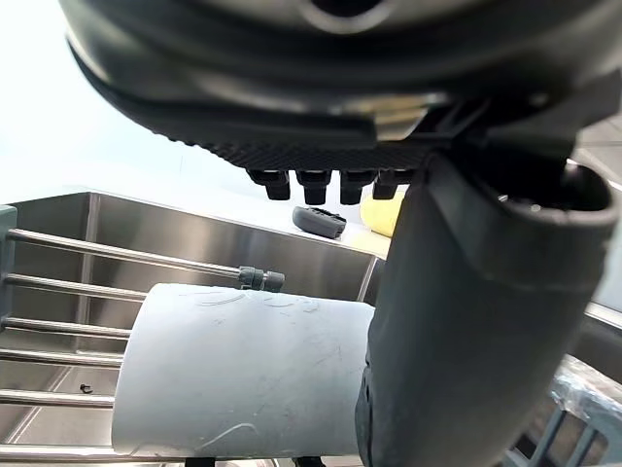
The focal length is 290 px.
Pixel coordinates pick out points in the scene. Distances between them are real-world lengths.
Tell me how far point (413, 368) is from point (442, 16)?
0.063 meters

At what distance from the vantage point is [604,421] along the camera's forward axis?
0.156 m

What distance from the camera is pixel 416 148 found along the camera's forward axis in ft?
0.191

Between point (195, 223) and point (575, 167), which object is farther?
point (195, 223)

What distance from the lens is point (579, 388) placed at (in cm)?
17.2

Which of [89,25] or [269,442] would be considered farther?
[269,442]

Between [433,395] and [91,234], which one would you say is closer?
[433,395]

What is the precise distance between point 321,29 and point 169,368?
126 mm

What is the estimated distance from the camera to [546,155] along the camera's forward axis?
5.0cm

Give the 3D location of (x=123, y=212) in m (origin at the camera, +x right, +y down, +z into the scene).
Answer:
(-0.235, -0.041, 0.336)

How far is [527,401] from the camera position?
0.062 metres

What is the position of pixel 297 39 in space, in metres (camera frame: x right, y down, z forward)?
(-0.004, -0.029, 0.040)

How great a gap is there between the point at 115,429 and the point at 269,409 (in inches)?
2.30

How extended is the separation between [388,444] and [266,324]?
0.240 ft

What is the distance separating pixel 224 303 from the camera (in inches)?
5.36

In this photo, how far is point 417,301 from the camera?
0.199 ft

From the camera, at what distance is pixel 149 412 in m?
0.111

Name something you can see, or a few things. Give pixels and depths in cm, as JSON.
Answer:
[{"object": "pale grey cup", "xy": [243, 375], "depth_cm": 12.1}]
